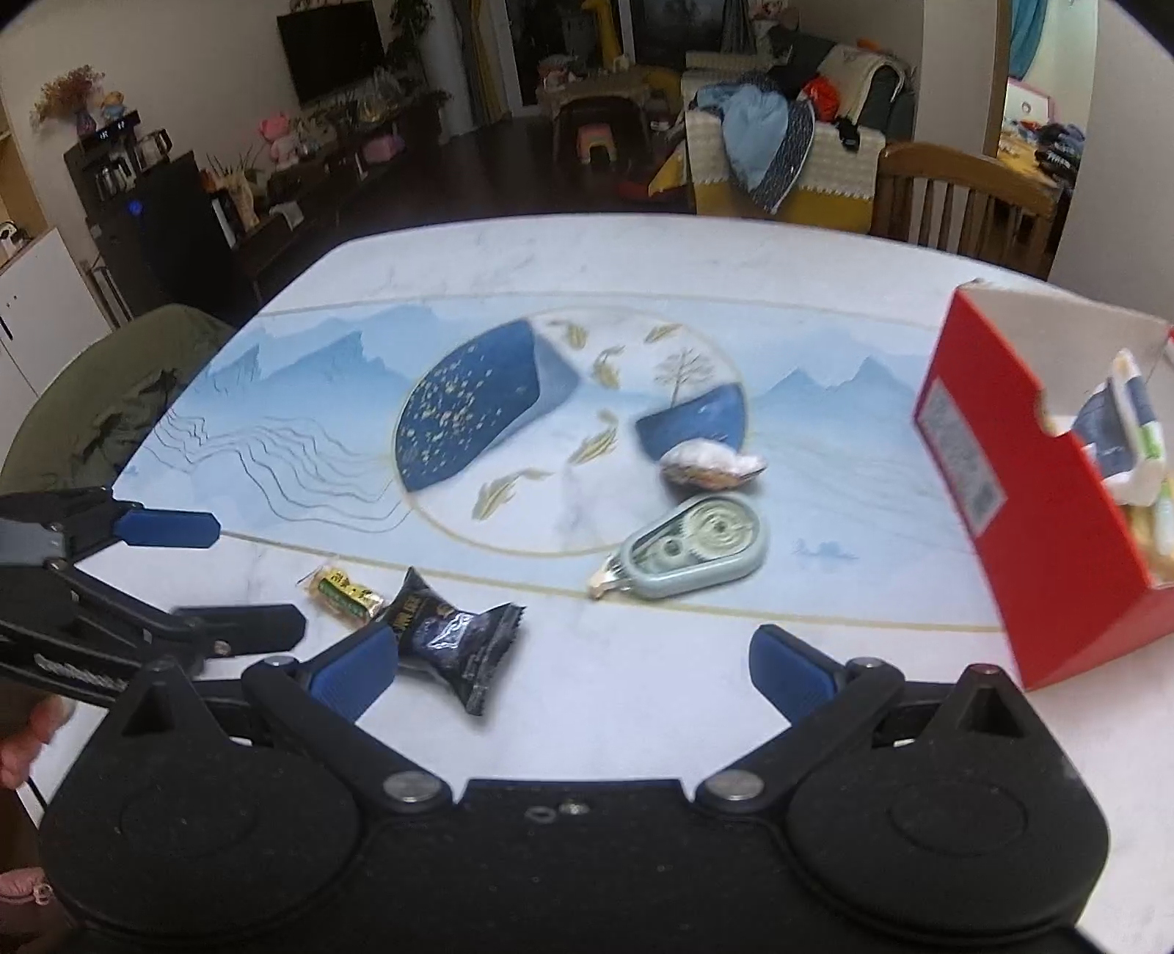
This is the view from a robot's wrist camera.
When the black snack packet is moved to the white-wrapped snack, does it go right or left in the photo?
right
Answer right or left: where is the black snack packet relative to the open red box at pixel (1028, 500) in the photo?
left
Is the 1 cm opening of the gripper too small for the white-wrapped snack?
yep
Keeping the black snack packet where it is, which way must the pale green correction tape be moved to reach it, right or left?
left
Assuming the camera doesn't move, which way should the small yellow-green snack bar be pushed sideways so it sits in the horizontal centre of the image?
right
